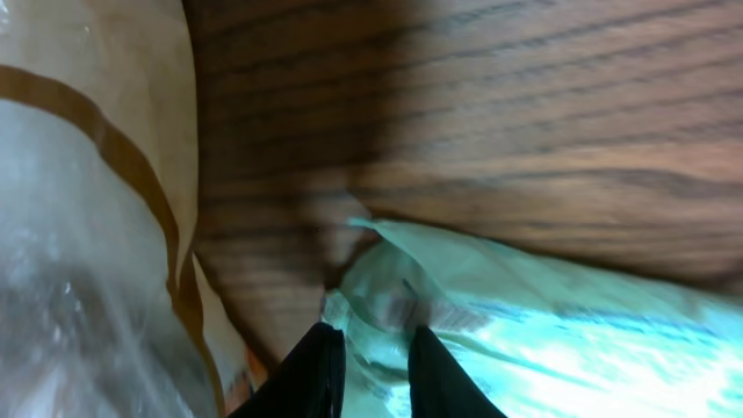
**Tell me the sideways distance I'd have to cover to line up with the bag at (576,340).**
right: 5.6 cm

